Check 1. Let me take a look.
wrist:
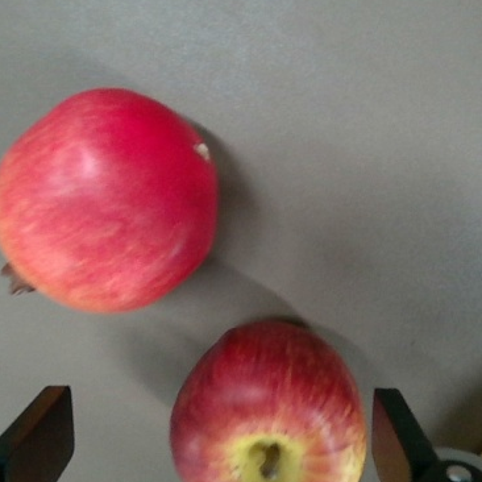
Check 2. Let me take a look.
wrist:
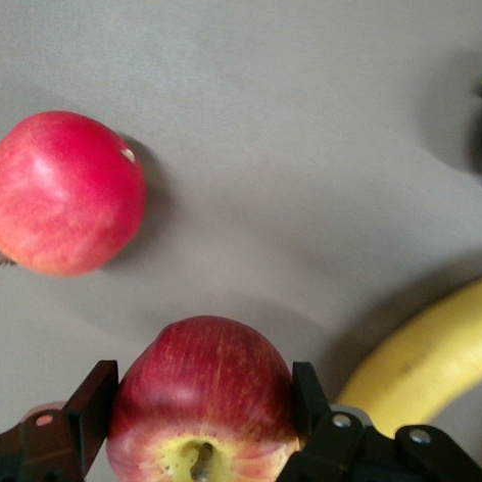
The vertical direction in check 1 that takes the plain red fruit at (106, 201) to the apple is down.
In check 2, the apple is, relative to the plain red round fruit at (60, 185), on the right.
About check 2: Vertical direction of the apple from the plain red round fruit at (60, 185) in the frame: down
